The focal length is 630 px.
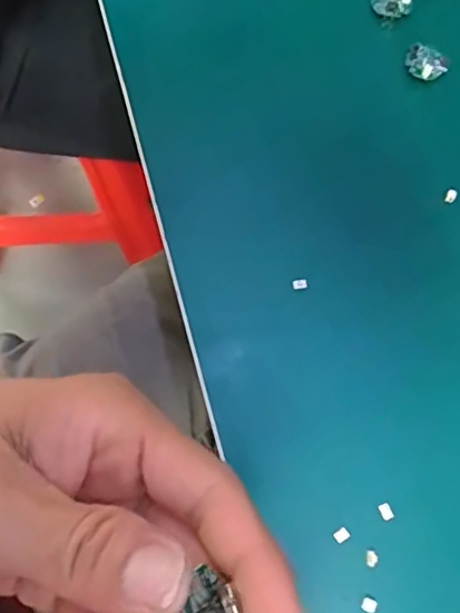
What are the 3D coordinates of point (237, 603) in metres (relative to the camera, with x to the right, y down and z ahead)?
(0.002, 0.081, 0.174)

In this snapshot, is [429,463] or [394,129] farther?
[394,129]

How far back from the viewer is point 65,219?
0.96m

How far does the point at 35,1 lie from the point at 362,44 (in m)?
0.30

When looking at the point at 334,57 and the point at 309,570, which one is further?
the point at 334,57

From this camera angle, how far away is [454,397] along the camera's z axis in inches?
12.48

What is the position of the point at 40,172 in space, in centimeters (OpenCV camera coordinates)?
(-34.2, -24.3, 113.1)

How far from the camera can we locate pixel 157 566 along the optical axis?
0.16 m

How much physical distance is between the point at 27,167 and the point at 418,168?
3.022ft

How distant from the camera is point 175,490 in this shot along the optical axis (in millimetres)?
182

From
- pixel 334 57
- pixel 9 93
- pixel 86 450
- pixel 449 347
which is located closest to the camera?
pixel 86 450

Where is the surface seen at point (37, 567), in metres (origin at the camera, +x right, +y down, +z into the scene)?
(-0.049, 0.067, 0.164)

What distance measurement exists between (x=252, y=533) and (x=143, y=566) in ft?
0.10

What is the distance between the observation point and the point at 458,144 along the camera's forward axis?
0.35m

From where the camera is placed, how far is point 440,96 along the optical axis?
14.07 inches

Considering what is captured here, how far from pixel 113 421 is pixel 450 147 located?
26.1cm

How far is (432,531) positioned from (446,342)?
0.305ft

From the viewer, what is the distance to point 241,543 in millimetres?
175

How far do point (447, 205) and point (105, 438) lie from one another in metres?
0.24

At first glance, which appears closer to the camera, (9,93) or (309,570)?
(309,570)

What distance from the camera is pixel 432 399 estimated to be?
0.32 m

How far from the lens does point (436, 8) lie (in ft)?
1.22

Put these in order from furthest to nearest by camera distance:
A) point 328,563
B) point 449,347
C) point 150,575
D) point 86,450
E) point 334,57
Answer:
point 334,57, point 449,347, point 328,563, point 86,450, point 150,575
